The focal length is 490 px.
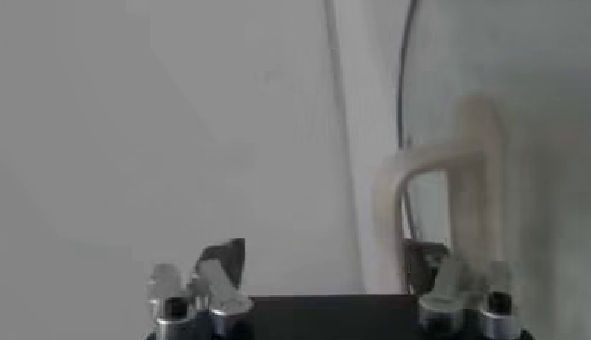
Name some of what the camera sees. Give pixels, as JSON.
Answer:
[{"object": "handle", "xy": [475, 184]}]

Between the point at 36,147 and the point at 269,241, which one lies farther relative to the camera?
the point at 269,241

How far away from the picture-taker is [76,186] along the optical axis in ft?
1.49

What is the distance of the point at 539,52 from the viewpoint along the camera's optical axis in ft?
0.62

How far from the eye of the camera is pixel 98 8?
1.390ft

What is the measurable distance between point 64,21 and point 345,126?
279 millimetres

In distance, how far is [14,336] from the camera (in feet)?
1.56

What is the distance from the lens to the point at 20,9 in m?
0.41

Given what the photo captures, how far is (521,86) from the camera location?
206 mm

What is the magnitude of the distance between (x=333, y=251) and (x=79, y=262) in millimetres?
252

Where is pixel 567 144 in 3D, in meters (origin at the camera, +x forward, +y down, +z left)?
(0.186, -0.010, -0.105)

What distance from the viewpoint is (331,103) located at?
488 mm

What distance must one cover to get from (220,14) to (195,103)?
8.7 centimetres

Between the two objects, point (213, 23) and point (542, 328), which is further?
point (213, 23)

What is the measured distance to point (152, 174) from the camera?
1.532 ft

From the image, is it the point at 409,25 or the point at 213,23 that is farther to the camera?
the point at 213,23

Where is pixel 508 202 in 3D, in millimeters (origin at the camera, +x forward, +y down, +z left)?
(258, 17, -112)

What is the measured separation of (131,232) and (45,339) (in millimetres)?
133
